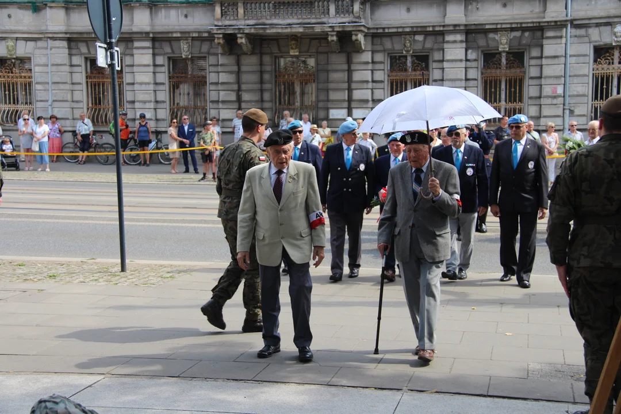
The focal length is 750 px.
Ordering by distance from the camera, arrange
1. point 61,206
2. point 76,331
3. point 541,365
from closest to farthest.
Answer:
point 541,365, point 76,331, point 61,206

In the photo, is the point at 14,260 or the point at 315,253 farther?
the point at 14,260

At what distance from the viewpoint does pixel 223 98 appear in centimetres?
2884

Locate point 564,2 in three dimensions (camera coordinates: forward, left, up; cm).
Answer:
(2539, -866, 696)

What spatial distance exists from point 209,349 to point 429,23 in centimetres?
2285

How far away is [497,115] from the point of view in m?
5.73

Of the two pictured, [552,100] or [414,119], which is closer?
[414,119]

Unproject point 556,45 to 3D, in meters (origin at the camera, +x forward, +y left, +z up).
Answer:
(25.80, -8.52, 5.58)

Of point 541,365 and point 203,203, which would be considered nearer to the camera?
point 541,365

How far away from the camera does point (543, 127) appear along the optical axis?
26.2m

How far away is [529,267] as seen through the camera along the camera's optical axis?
8.30 metres

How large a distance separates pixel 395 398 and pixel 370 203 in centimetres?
447

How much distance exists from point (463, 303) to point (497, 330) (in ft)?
3.51

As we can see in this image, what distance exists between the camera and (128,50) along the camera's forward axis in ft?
95.8

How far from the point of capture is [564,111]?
1022 inches

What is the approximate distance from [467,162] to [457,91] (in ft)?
11.4

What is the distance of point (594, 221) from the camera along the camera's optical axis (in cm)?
418

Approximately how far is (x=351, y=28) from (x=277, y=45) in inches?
131

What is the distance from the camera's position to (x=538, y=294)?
7.90 metres

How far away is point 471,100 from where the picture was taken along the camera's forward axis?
18.9 ft

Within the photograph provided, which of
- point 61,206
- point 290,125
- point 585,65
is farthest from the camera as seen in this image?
point 585,65

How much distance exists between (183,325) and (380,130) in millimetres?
2649

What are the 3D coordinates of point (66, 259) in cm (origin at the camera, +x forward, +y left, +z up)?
(1013, 331, -71)
